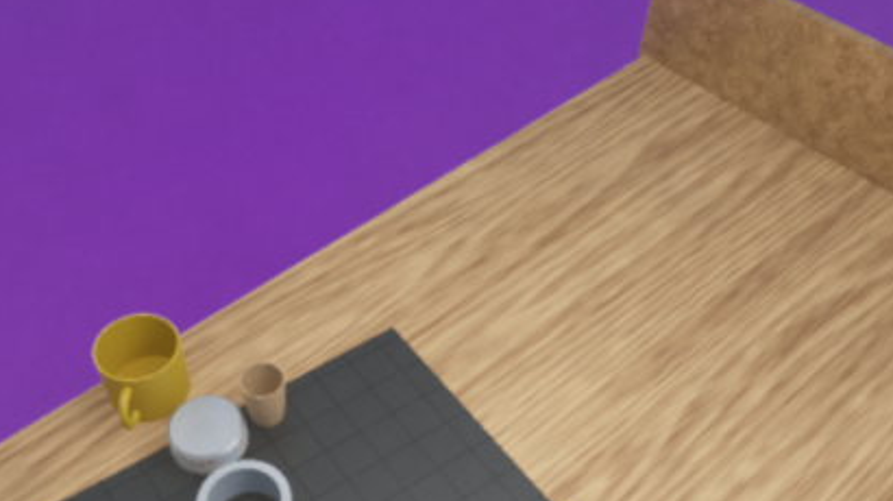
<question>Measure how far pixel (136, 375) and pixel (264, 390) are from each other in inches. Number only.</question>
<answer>6.2</answer>
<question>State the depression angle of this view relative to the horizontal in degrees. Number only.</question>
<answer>45</answer>
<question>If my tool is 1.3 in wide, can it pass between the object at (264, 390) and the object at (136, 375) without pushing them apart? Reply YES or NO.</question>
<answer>YES.</answer>
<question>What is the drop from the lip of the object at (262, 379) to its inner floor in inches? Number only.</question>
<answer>2.4</answer>
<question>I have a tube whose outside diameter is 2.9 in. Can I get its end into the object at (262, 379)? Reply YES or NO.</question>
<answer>NO.</answer>
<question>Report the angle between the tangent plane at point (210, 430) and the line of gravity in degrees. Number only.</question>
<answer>90</answer>
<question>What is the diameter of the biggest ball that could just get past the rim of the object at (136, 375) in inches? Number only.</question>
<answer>3.5</answer>
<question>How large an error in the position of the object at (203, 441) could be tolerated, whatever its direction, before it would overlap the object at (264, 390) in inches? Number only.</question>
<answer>0.3</answer>
